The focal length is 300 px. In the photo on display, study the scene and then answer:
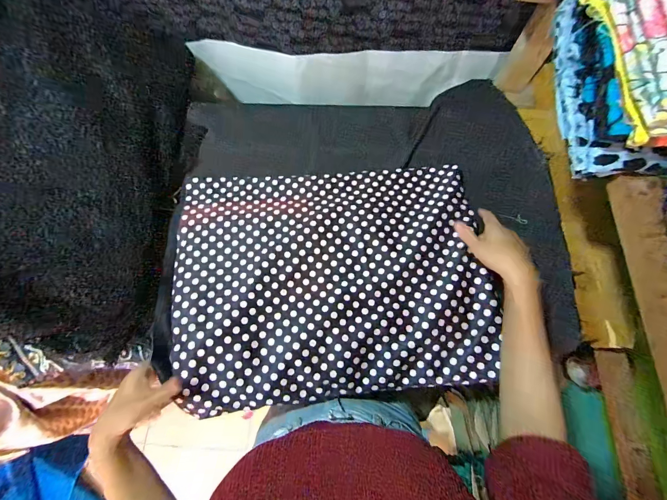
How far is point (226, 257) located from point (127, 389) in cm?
21.5

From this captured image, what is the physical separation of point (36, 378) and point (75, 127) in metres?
0.374

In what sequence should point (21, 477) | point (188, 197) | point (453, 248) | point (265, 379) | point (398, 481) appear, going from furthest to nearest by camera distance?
point (21, 477) > point (188, 197) > point (453, 248) > point (265, 379) > point (398, 481)

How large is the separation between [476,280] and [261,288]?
329mm

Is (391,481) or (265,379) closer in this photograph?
(391,481)

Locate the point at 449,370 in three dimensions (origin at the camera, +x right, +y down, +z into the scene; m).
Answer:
(0.168, 0.176, 0.438)

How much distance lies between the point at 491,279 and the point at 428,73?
1.774ft

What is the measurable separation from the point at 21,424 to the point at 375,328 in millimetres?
611

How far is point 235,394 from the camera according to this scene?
424mm

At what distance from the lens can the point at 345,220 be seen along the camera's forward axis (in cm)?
50.8

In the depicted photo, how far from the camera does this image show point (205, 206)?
534 millimetres

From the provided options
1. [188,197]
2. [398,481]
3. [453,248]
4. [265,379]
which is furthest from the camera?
[188,197]

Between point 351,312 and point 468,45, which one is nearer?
point 351,312

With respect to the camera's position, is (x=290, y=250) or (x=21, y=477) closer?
(x=290, y=250)

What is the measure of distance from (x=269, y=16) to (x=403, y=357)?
0.675 m

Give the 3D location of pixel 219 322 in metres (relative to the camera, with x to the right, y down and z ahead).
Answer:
(-0.166, 0.105, 0.438)

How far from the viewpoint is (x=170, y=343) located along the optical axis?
16.68 inches

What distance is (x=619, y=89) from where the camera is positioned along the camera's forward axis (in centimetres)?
27.4

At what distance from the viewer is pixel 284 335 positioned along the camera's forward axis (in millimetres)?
444

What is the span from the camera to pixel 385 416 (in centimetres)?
46.1

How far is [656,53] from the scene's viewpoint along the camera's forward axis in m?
0.250

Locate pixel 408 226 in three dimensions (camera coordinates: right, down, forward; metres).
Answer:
(0.125, -0.040, 0.502)

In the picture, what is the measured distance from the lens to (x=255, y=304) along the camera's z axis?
18.00 inches
